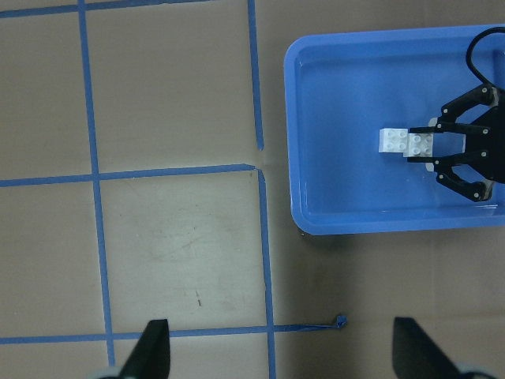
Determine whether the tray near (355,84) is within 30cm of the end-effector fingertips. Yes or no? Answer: No.
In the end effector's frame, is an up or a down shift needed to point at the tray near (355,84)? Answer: Up.
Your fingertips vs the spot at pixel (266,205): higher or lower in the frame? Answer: Lower.
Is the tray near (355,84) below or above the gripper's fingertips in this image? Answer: Above.
